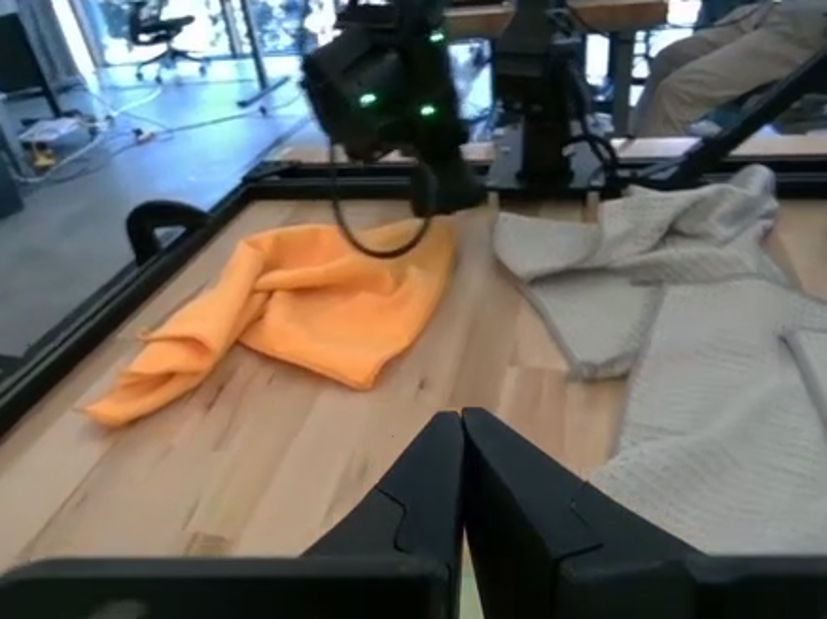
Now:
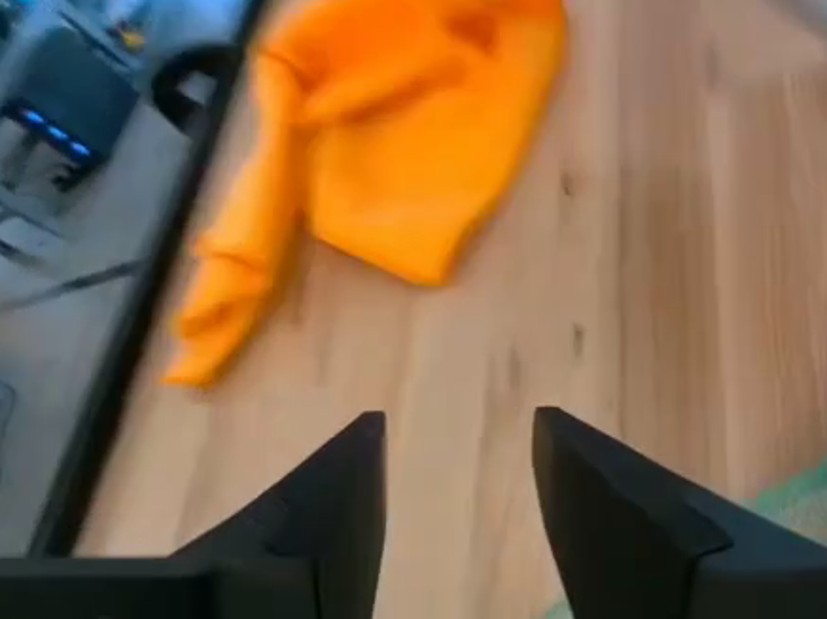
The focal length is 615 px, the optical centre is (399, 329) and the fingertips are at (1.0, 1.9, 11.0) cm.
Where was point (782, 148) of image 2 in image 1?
[536, 401]
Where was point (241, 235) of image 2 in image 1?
[208, 332]
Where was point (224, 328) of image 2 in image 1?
[157, 389]
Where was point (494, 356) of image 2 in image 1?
[355, 454]
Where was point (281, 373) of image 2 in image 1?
[181, 437]
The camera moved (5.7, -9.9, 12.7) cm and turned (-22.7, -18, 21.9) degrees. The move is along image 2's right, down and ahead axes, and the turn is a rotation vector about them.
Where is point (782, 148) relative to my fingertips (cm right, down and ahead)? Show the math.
In image 1: (536, 401)
Lens distortion: small
Without the rotation = (536, 401) rotated by (22.7, 18, -21.9) degrees = (743, 37)
Shift in y = 37 - 148 = -111 px
Pixels from centre = 37 - 329 = -292 px
Depth = (focal length * move down - pixels from centre * move ahead) / shift = (615 * (-9.9) - (-292) * 12.7) / (-111) = (-6088.5 - (-3708.4)) / (-111) = -2380.1 / (-111) = 21.4 cm
Right of the camera ~ 13.5 cm
Down from the camera ~ -6.4 cm
Offset = (right, down, depth) - fingertips = (13.5, -6.4, 21.4) - (1.0, 1.9, 11.0) = (12.5, -8.3, 10.4) cm
Between the fingers? no
